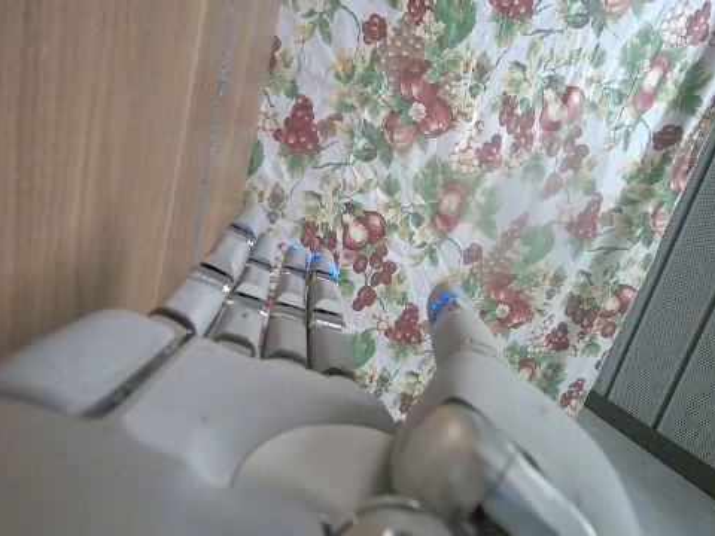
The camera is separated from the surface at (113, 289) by 0.198 meters.
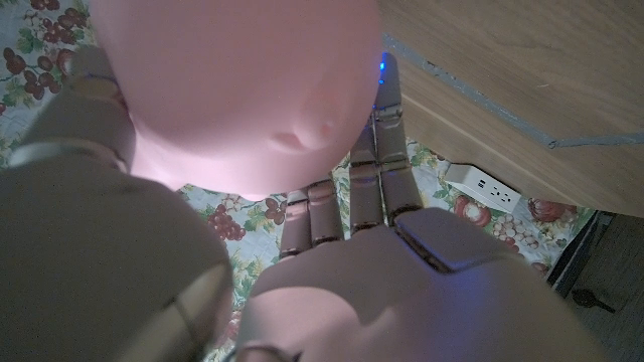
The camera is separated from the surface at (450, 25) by 0.198 meters.
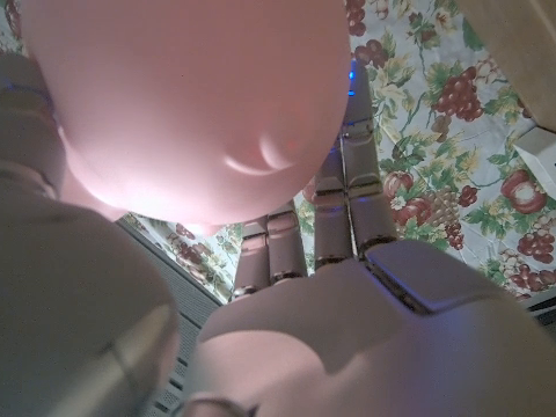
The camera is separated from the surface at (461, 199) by 0.571 meters.
